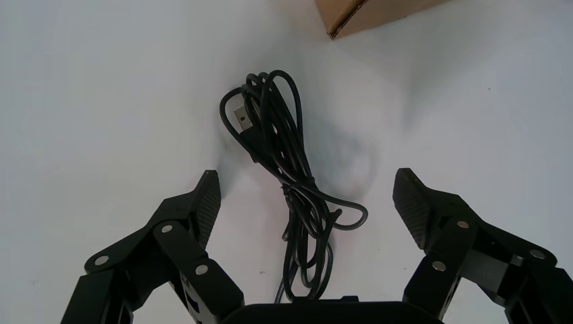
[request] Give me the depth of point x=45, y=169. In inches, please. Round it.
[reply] It's about 6 inches away.
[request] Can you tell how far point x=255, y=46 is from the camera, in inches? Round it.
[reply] 7 inches from the camera.
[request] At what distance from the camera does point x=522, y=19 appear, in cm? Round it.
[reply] It's roughly 22 centimeters from the lens.
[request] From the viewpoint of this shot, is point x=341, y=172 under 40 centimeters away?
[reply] yes
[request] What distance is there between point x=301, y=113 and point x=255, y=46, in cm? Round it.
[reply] Roughly 5 centimeters.
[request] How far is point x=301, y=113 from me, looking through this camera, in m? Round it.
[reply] I'd estimate 0.17 meters.
